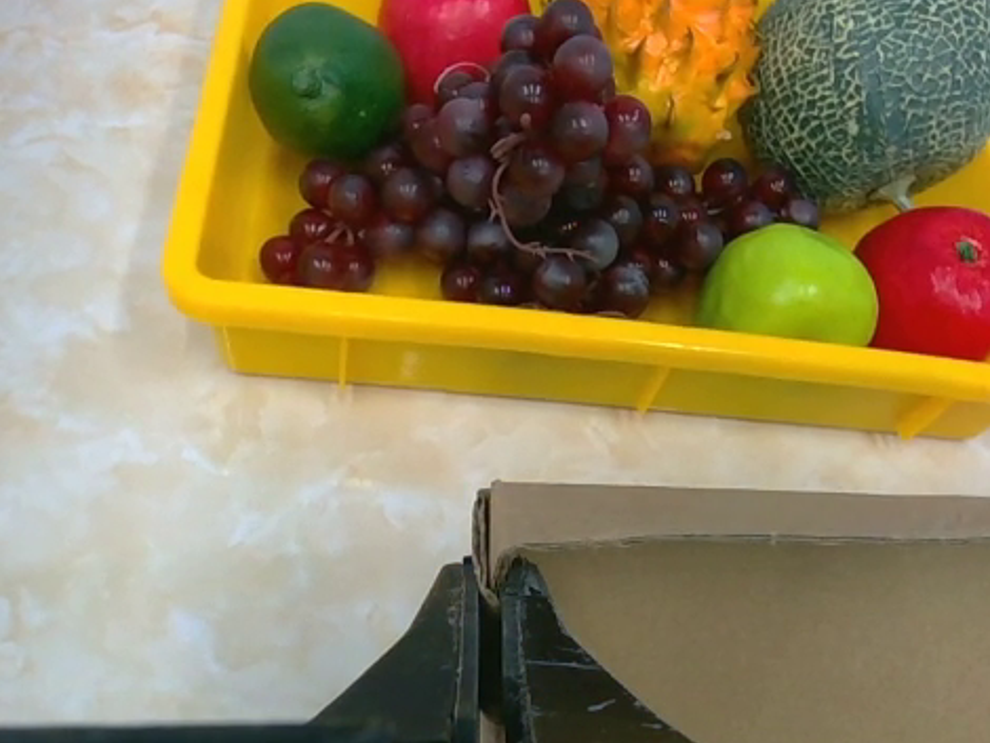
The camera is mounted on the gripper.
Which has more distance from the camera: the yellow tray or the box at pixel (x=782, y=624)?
the yellow tray
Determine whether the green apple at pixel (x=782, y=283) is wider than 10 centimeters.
no
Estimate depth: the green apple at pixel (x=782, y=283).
about 32.2 centimeters
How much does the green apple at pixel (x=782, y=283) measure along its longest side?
about 6.6 centimeters
